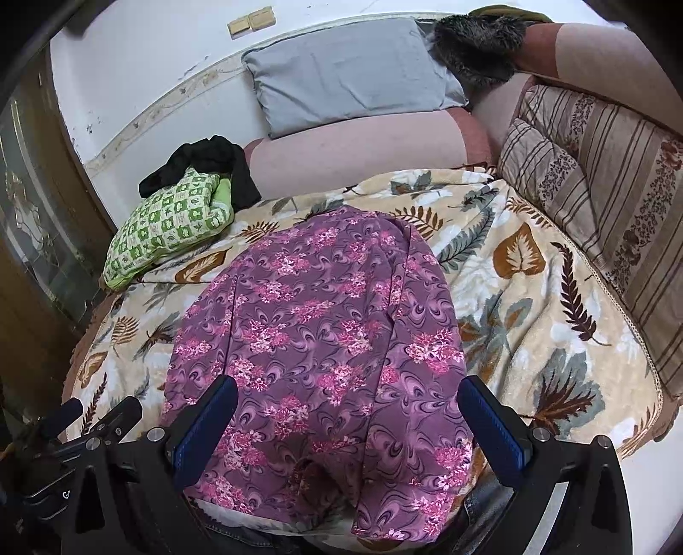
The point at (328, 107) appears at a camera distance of 63.3cm.
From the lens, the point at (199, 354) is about 37.2cm away.
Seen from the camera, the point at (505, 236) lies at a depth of 42.3cm.
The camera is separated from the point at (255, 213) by 70.2cm.
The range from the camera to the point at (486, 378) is 25.6cm.
